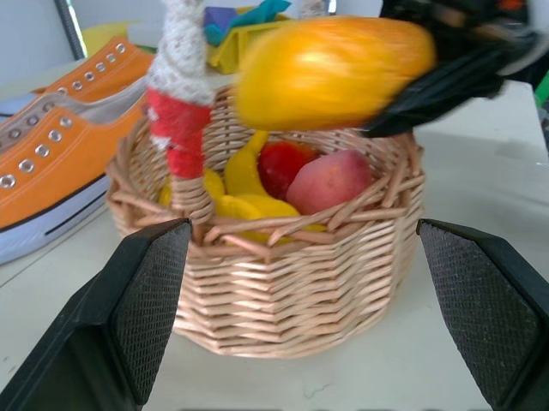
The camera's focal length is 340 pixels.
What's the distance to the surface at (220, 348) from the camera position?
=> 189 mm.
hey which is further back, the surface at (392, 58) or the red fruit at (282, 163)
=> The red fruit at (282, 163).
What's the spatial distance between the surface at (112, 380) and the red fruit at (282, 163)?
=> 229 mm.
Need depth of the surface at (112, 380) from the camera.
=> 62 mm.
